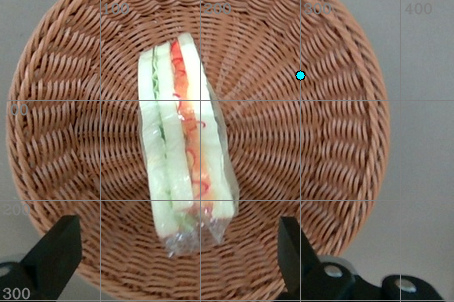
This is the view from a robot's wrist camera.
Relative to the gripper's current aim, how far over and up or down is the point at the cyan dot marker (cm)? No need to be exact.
Right by 9 centimeters; up by 6 centimeters.
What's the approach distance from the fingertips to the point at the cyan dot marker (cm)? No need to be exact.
Approximately 14 centimeters.
